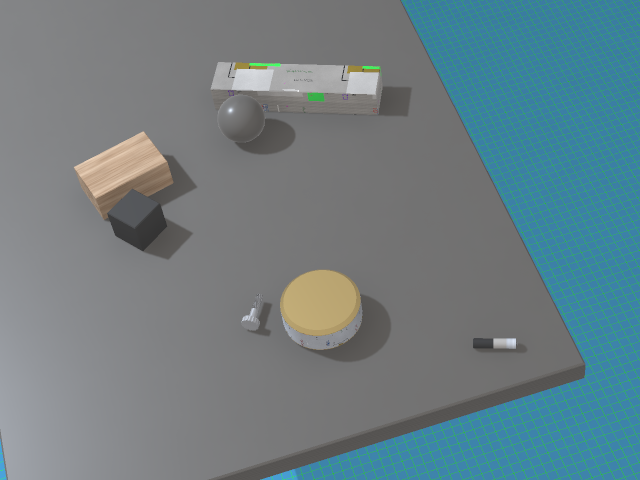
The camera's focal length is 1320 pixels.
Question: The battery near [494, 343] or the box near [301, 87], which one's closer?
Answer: The battery.

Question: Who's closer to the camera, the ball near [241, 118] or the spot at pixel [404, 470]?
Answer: The ball near [241, 118].

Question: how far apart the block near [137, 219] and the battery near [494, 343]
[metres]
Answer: 0.42 m.

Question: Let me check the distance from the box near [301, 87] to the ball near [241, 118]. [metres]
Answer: 0.09 m.

